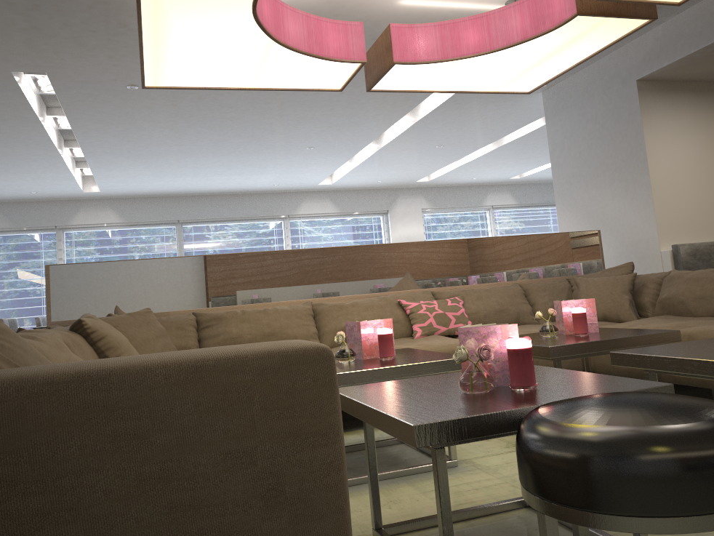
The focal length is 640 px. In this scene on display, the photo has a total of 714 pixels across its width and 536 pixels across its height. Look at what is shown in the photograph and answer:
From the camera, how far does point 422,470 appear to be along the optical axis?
2473 mm

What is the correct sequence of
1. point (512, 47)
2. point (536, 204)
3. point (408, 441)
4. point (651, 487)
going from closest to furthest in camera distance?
1. point (651, 487)
2. point (408, 441)
3. point (512, 47)
4. point (536, 204)

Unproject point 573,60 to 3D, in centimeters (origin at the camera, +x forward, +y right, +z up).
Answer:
(359, 124, 119)

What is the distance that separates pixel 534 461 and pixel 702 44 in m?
4.28

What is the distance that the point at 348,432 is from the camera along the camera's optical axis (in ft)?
10.9

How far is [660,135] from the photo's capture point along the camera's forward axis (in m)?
5.02

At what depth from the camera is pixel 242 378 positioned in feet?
2.66

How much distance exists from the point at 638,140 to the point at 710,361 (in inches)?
144

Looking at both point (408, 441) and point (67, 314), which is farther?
point (67, 314)

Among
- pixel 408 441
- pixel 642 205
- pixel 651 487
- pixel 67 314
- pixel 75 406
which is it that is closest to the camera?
pixel 75 406

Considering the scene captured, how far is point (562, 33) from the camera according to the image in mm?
3184

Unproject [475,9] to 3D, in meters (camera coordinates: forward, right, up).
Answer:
(4.16, 0.79, 1.72)

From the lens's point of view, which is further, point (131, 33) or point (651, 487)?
point (131, 33)

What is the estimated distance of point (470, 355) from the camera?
5.69ft

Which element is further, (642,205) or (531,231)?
(531,231)

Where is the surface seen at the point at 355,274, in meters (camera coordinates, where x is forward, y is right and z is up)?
(4.20, -0.01, -0.04)

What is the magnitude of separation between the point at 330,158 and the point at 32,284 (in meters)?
4.97

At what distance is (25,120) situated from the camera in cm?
570

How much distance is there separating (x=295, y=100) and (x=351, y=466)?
12.9ft

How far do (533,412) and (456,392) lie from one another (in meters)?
0.43

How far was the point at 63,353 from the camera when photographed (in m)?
1.91

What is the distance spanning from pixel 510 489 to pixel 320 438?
1.55 meters

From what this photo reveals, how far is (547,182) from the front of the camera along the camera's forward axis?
12.2m
